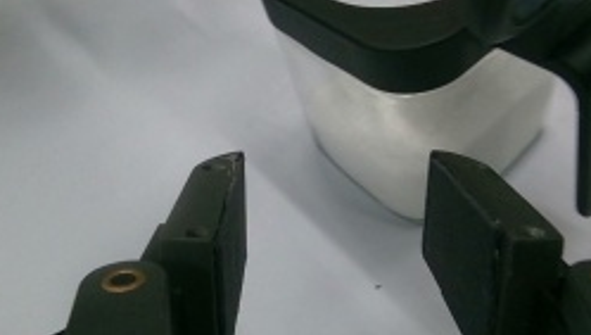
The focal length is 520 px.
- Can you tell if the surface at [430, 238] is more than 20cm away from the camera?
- No
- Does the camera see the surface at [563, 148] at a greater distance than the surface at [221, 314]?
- Yes
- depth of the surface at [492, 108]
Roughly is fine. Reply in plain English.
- 15cm.
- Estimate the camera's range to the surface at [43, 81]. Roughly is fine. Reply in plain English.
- The camera is 29cm from the surface at [43, 81].
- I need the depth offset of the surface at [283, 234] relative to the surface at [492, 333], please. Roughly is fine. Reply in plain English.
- That's about 11cm.
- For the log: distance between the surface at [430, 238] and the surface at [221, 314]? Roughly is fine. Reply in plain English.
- ~5cm
